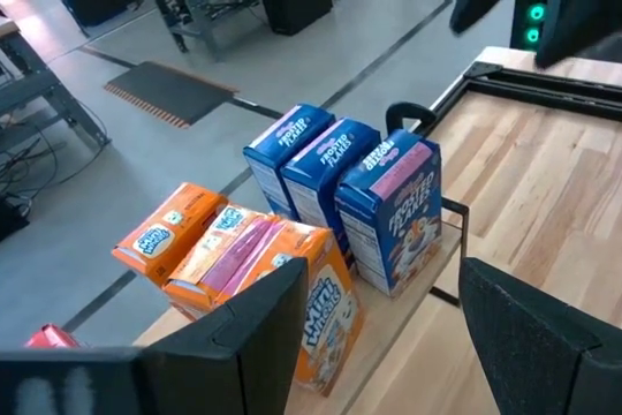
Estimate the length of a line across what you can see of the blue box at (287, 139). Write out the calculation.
Real size ≈ 8.7 cm
Edge pixels: (266, 198), (300, 103)
Size in pixels = √((300 − 266)² + (198 − 103)²) = 101 px
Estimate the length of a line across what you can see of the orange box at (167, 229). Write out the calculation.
Real size ≈ 7.0 cm
Edge pixels: (135, 270), (201, 187)
Size in pixels = √((201 − 135)² + (270 − 187)²) = 106 px
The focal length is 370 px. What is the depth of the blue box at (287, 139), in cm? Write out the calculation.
Distance = focal length × real size ÷ size in pixels = 370 × 8.7 ÷ 101 = 31.9 cm
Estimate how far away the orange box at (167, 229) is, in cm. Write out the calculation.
Distance = focal length × real size ÷ size in pixels = 370 × 7.0 ÷ 106 = 24.4 cm
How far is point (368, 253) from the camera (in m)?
0.286
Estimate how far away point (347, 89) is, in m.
2.586
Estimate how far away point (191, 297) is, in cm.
21.8
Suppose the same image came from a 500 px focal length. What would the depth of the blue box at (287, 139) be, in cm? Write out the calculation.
Distance = focal length × real size ÷ size in pixels = 500 × 8.7 ÷ 101 = 43.1 cm
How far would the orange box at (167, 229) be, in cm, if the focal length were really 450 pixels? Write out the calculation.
Distance = focal length × real size ÷ size in pixels = 450 × 7.0 ÷ 106 = 29.7 cm
